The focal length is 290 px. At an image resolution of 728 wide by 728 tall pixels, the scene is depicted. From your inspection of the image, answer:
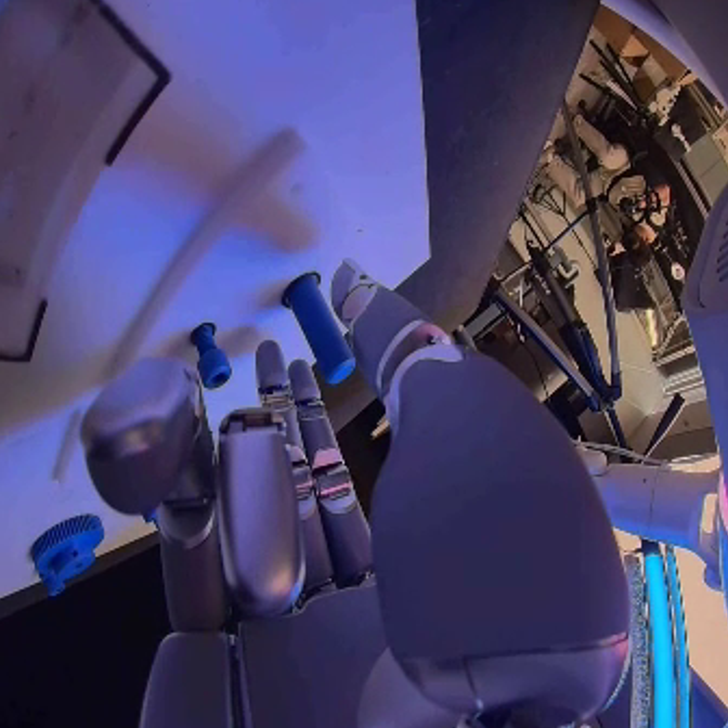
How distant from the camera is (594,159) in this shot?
4.959 feet

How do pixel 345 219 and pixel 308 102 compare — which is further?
pixel 345 219

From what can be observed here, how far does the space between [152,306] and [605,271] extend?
0.74 meters

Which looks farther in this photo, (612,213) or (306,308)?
(612,213)

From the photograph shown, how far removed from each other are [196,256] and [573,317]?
723mm

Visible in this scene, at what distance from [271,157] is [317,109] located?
19 millimetres

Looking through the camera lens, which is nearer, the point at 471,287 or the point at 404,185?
the point at 404,185

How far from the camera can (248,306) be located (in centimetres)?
12.9

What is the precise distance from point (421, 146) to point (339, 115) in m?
0.06

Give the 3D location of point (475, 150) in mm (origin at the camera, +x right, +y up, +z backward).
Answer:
(66, 108, -158)

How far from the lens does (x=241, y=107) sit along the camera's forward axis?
6.7 centimetres

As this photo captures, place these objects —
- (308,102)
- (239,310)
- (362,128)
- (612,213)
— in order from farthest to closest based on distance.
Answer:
(612,213)
(239,310)
(362,128)
(308,102)

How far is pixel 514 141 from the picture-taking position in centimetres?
17.2

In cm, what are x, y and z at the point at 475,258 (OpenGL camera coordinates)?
(13.2, 10.4, -33.3)

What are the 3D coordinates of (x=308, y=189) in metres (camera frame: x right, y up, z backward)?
(-0.022, 0.054, -0.106)

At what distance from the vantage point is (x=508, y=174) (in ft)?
0.68

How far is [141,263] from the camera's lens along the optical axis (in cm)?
7.9

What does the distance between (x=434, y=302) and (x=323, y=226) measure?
26.0cm

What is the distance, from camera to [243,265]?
0.360 ft

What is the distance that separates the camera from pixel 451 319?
1.681 feet

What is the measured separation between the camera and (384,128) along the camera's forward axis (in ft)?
0.35

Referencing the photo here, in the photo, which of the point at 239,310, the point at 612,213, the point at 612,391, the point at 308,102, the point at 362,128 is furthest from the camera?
the point at 612,213

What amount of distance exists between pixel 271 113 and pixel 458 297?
395mm
